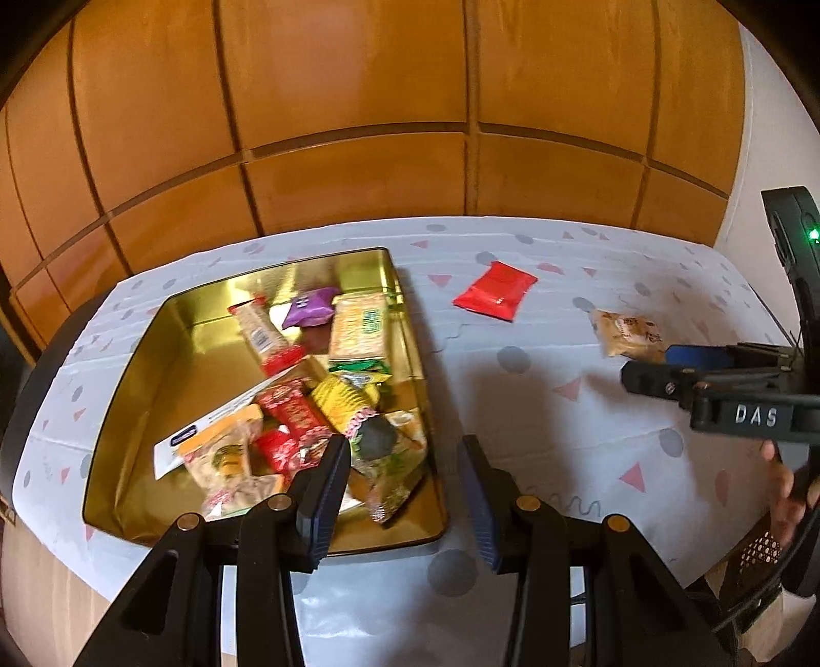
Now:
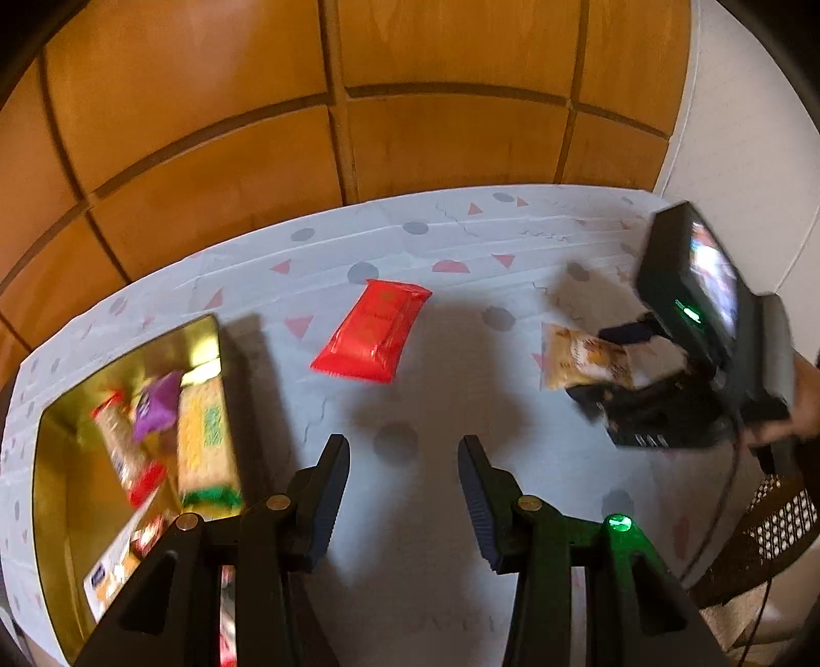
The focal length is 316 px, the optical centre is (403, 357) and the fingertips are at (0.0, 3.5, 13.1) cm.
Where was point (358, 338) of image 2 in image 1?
[488, 292]
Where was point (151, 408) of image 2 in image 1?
[311, 303]
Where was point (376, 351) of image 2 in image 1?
[501, 302]
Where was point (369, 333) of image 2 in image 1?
[495, 290]
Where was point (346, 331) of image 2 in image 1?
[479, 286]
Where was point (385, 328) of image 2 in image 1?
[507, 290]
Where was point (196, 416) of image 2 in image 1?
[355, 314]
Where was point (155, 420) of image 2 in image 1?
[313, 312]
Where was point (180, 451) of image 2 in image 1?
[333, 335]
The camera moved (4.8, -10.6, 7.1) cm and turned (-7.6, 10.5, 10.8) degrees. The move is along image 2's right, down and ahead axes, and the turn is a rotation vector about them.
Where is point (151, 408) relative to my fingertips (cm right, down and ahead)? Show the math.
Same point in image 1: (311, 303)
Lens distortion: too large to triangulate
Depth by eye ≈ 18.7 cm
Right of the camera ≈ -19.8 cm
Down from the camera ≈ 4.0 cm
Offset = (right, down, depth) - fingertips = (-19.8, 4.0, 18.7) - (0.0, 3.5, 13.1) = (-19.8, 0.5, 5.6) cm
Between the fingers? no
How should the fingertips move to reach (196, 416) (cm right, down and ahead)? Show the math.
Same point in image 1: (355, 314)
Lens distortion: too large to triangulate
Depth by eye ≈ 19.5 cm
Right of the camera ≈ -15.4 cm
Down from the camera ≈ 4.4 cm
Offset = (right, down, depth) - fingertips = (-15.4, 4.4, 19.5) - (0.0, 3.5, 13.1) = (-15.4, 0.9, 6.4) cm
Between the fingers? no
